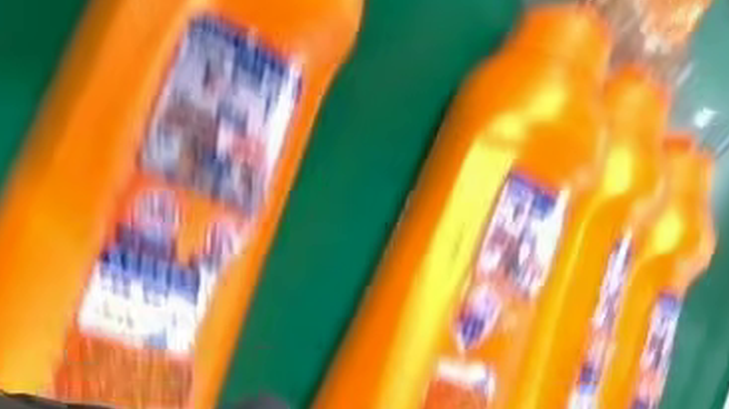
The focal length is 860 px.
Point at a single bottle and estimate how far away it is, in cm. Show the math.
Location: (157, 116)
Endpoints: (69, 46), (309, 138)
Span in the image = sqrt((309 - 69)^2 + (138 - 46)^2) = 257 px
Physical span: about 7.7 cm
Distance = focal length * physical span / span in the image = 860 * 7.7 / 257 = 25.8 cm
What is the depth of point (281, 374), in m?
0.369
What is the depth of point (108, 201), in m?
0.236
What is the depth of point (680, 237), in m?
0.471
